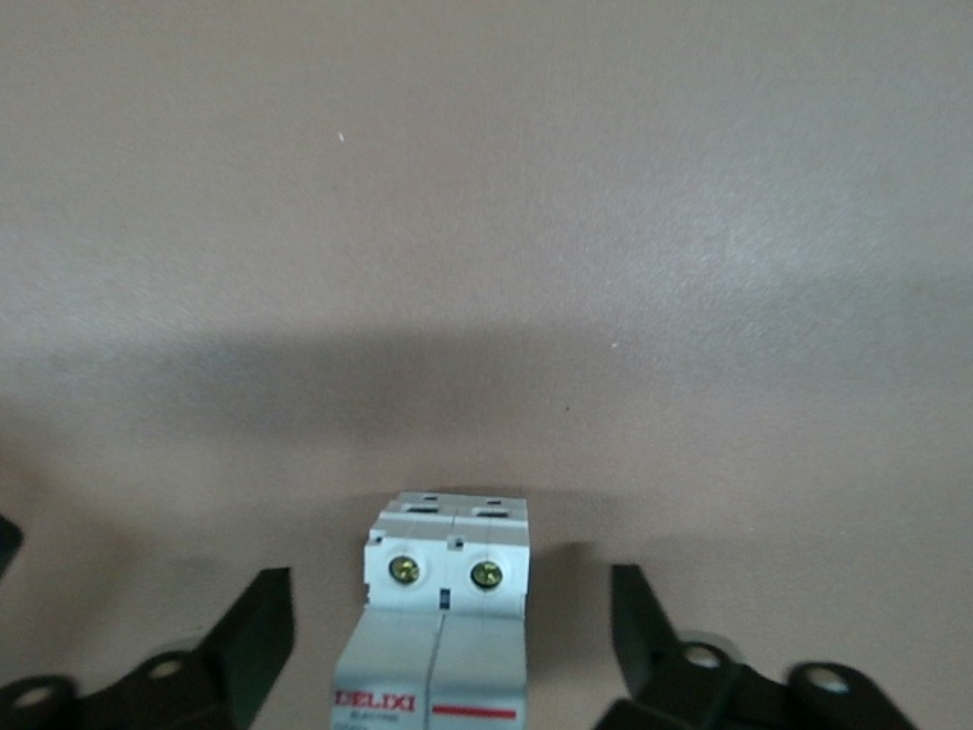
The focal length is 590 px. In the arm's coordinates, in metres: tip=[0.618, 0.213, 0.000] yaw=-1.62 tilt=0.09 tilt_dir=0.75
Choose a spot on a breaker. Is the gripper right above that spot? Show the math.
Breaker: at (441, 615)
Going straight down, the gripper lands at: (451, 581)
Gap right in the image ≈ 0.002 m
Gap up in the image ≈ 0.006 m, after correcting for the viewing angle (in raw pixels, the point is below the landing spot)
Image right, in the arm's axes = (cos(yaw), sin(yaw)) = (cos(-1.62), sin(-1.62)) = (-0.049, -0.999)
Image up, in the arm's axes = (-sin(yaw), cos(yaw)) = (0.999, -0.049)
Move = gap right × image right + gap up × image up = 0.002 × (-0.049, -0.999) + 0.006 × (0.999, -0.049) = (0.006, -0.002) m
Target = tip + move = (0.618, 0.213) + (0.006, -0.002) = (0.624, 0.211) m
Distance to move = √(0.006² + (-0.002)²) = 0.006 m
Lined up (within 0.02 m)? 0.006 < 0.02, so yes
